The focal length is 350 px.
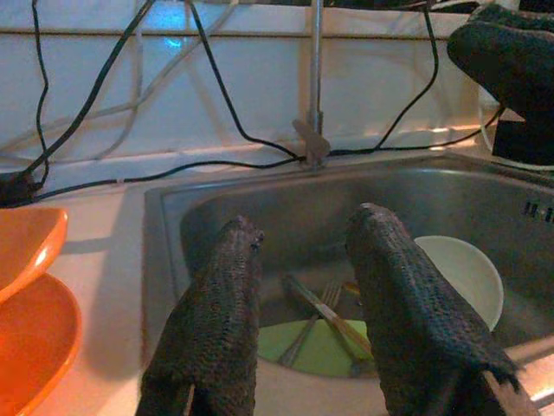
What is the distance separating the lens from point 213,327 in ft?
0.203

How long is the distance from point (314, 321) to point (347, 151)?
1.085 feet

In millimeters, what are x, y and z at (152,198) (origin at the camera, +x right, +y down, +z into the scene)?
(-162, -10, 447)

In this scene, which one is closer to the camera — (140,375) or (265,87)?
(140,375)

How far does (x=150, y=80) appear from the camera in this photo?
0.487 meters

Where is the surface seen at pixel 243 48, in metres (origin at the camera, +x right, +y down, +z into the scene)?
(-0.052, -0.234, 0.511)

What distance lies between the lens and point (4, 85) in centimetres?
42.4

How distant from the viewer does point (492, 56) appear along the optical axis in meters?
0.139

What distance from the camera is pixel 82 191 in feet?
1.577

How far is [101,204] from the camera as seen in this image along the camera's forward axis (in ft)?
1.418

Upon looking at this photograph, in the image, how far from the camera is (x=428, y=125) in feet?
2.348

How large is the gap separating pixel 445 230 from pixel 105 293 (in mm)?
546

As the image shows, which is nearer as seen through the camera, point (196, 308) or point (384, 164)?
point (196, 308)

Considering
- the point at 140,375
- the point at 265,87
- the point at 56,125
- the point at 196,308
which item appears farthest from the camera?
the point at 265,87

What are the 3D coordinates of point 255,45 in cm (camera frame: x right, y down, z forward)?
(-3.4, -23.9, 51.5)

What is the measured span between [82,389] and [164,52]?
430 mm

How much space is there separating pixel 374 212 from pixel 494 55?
0.322 ft

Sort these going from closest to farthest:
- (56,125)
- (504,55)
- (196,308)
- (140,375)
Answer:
1. (196,308)
2. (504,55)
3. (140,375)
4. (56,125)

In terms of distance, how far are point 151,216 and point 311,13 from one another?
1.202 feet

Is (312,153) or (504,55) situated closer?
(504,55)

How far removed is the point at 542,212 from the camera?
485mm

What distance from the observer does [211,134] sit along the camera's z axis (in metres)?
0.563

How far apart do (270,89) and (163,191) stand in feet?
0.779
